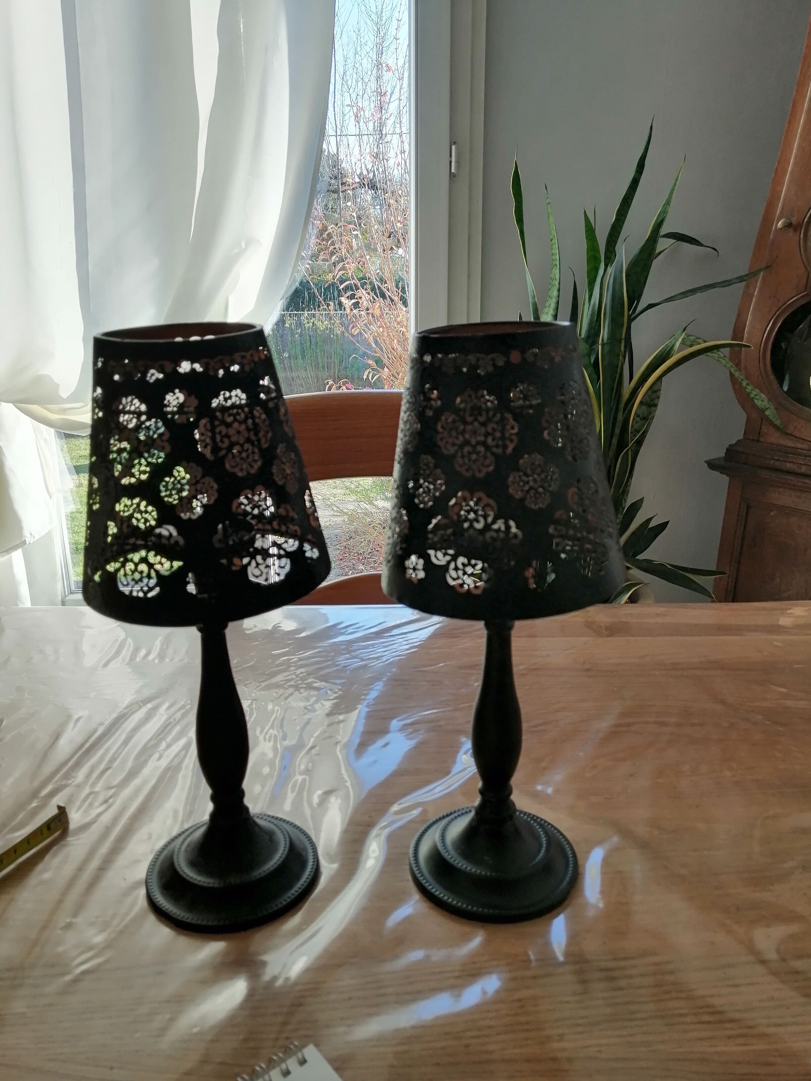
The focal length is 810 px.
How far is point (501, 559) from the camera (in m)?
0.39
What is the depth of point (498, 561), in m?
0.39
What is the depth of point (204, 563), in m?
0.39
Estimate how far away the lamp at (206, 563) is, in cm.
45.1
